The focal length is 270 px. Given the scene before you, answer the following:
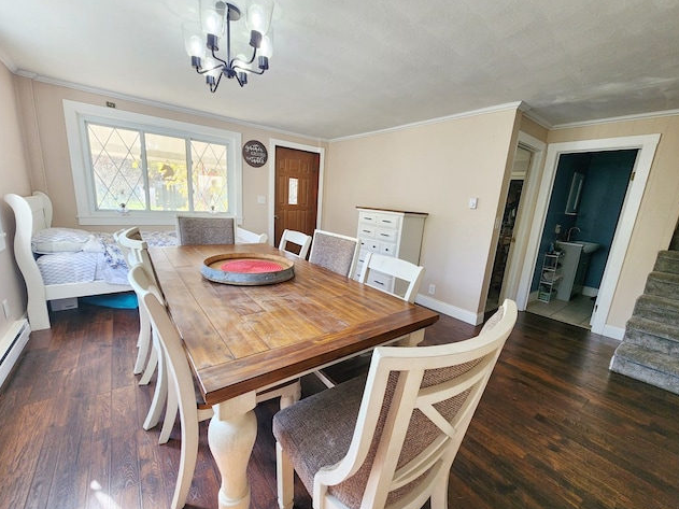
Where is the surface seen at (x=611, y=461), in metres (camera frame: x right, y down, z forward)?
(1.40, 1.06, 1.38)

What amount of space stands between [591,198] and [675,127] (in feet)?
6.30

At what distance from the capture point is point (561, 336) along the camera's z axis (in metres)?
2.76

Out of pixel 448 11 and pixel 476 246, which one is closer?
pixel 448 11

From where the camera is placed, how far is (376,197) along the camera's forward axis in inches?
153

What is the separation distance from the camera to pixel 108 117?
9.89 ft

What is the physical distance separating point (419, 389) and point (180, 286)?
1239 mm

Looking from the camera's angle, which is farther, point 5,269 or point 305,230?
point 305,230

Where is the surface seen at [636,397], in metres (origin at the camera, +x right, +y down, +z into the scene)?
(2.07, 1.00, 1.87)

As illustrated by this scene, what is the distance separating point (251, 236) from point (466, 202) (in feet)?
7.55

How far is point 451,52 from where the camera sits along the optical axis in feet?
5.68

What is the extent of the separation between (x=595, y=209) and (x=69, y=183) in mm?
6862

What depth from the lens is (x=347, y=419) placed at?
0.92 meters

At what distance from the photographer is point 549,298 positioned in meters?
3.75

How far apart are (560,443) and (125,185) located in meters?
4.57

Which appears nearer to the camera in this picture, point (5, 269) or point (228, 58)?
point (228, 58)

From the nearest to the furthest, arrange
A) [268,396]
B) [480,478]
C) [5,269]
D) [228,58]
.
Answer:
[268,396], [480,478], [228,58], [5,269]

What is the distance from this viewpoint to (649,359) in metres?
2.03

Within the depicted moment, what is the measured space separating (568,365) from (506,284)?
134 cm

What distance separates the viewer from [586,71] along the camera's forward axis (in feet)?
6.01

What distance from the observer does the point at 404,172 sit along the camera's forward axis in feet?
11.4

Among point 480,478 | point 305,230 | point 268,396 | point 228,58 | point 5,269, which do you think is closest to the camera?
point 268,396

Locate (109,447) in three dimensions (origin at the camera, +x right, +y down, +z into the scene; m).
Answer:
(-1.10, 0.92, 1.31)
